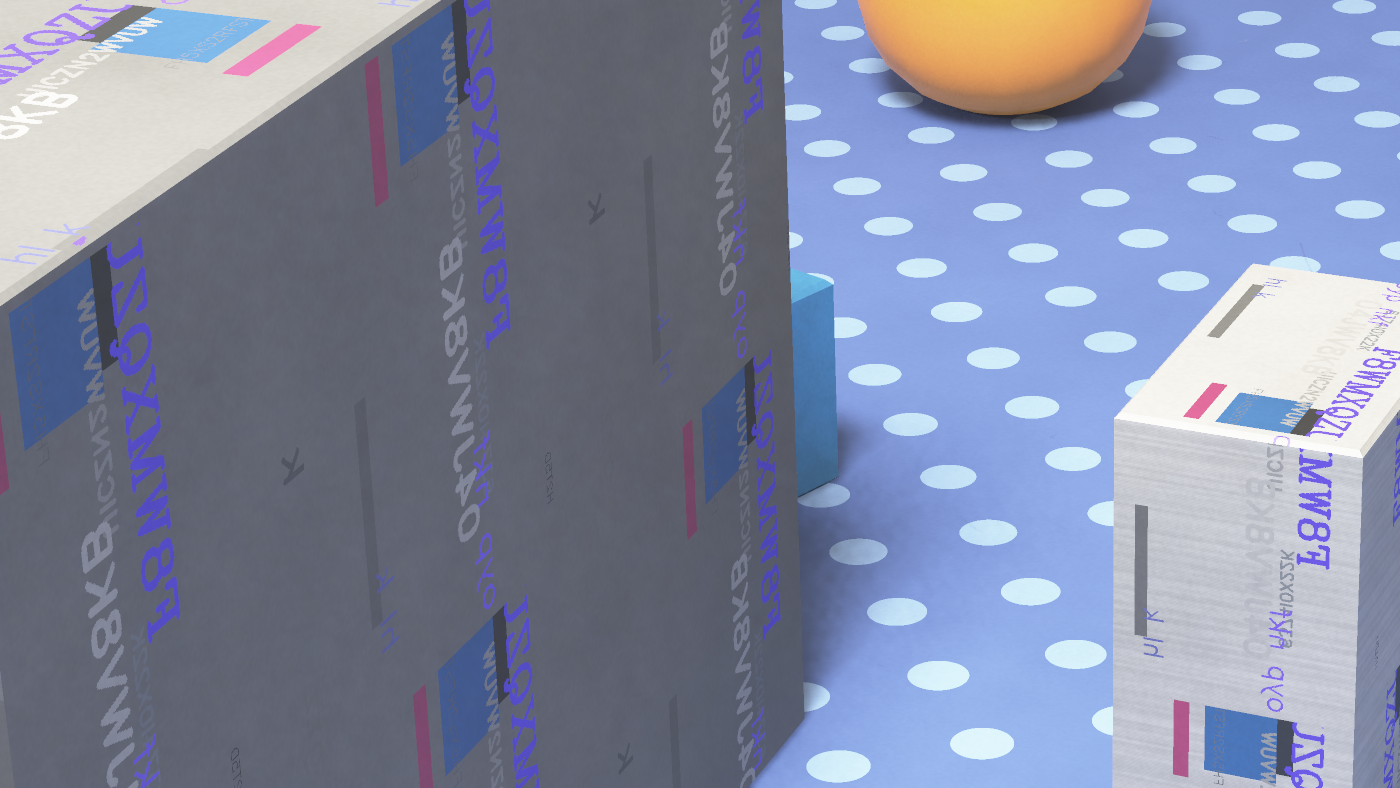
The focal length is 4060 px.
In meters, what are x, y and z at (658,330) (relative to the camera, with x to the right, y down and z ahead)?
(-0.006, -0.009, 0.590)

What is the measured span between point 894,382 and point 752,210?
0.178m

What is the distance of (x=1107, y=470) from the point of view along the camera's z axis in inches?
29.59

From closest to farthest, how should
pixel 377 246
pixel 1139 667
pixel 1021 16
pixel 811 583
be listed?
pixel 377 246 < pixel 1139 667 < pixel 811 583 < pixel 1021 16

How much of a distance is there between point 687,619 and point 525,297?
8.6 cm

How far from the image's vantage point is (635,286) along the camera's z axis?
58.0 centimetres

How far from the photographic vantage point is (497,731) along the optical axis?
557 mm

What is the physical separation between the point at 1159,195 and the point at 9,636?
0.475 m

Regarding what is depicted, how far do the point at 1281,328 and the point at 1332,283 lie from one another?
0.064ft

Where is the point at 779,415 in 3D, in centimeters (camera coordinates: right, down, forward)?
(1.3, 0.3, 64.0)

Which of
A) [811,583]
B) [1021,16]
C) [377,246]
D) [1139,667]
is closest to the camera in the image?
[377,246]

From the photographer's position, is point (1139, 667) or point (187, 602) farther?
point (1139, 667)

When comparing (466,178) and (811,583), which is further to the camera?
(811,583)

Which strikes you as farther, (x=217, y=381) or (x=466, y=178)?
(x=466, y=178)

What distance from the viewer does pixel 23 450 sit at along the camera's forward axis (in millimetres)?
435

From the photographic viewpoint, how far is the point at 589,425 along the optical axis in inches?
22.52

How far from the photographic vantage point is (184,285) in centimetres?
46.2

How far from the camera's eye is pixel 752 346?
625 mm

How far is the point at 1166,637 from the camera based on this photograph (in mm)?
609

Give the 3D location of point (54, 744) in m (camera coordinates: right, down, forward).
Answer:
(-0.071, 0.039, 0.449)

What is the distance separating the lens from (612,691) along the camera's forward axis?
0.593 meters

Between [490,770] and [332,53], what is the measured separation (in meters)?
0.114

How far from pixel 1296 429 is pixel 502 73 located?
0.445 feet
